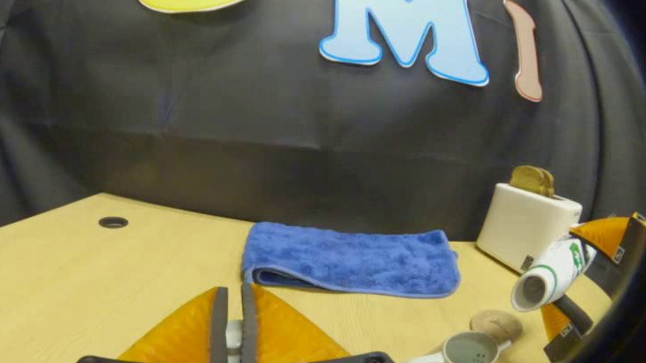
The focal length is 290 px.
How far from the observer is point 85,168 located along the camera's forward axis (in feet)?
1.758

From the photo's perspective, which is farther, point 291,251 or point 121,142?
point 121,142

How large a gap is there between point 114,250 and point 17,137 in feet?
1.507

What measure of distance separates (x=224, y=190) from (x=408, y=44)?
1.841 feet

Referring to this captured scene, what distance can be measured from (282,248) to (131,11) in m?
0.648

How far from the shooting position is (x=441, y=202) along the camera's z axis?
0.640 metres

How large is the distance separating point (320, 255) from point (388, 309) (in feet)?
0.516

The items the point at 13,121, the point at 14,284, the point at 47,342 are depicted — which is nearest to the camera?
the point at 47,342

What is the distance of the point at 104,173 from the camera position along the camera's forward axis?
56.1 centimetres

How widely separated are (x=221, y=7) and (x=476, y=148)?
0.673 metres

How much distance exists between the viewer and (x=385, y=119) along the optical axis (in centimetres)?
58.9

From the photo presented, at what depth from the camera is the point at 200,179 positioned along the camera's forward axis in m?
0.600

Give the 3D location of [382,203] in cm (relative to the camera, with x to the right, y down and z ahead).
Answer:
(13.5, 5.5, 63.4)

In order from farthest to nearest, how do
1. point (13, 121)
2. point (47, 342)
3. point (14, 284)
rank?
1. point (13, 121)
2. point (14, 284)
3. point (47, 342)

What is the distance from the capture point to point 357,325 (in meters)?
0.321

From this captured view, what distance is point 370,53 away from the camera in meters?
0.557

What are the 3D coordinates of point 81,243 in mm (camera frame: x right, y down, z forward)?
(-379, 128, 334)

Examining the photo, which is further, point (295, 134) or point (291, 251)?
point (295, 134)

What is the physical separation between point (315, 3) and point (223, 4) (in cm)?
20.3

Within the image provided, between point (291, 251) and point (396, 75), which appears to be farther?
point (396, 75)

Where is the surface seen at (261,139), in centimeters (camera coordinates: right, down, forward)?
(-12.6, -10.0, 58.6)

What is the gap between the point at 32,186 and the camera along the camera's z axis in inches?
17.02

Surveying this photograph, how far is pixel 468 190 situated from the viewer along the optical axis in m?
0.637
